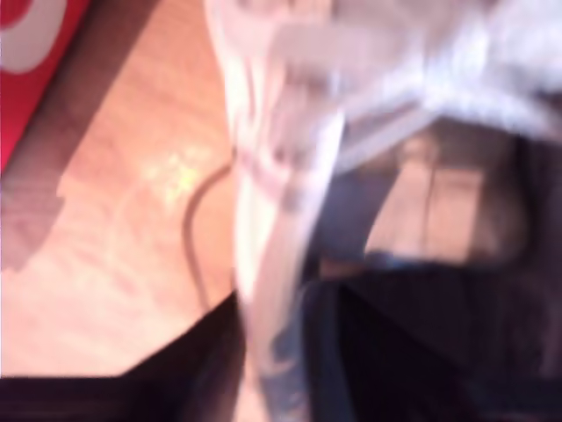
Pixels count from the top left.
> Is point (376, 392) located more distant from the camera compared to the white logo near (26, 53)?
no
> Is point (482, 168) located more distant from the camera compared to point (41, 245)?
no
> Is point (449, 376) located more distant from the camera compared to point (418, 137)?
no
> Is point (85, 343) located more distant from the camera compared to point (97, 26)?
yes
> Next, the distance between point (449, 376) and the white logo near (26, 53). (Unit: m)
0.161
